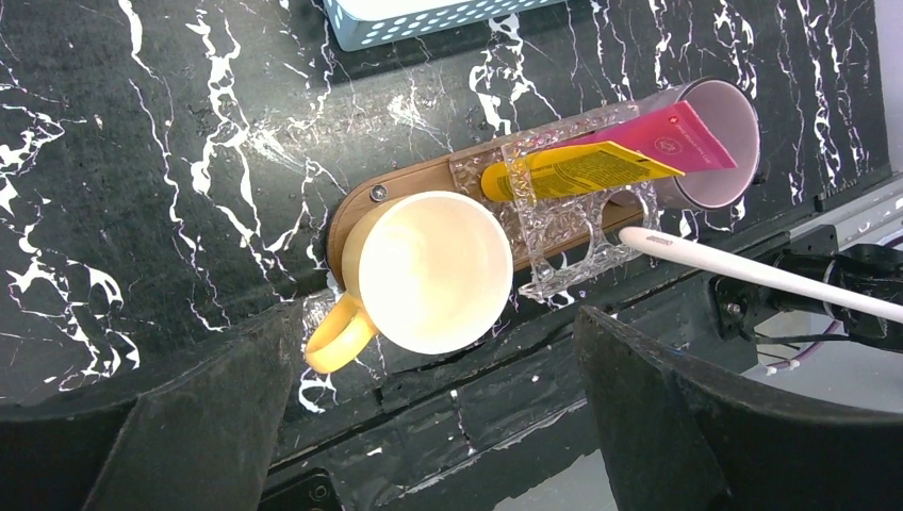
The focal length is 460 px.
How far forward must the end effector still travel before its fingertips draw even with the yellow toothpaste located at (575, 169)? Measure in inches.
Looks like 4.0 inches.
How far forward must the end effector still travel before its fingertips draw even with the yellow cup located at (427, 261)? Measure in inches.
Looks like 2.6 inches.
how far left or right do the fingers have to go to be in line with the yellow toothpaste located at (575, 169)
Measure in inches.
Roughly 2.7 inches right.
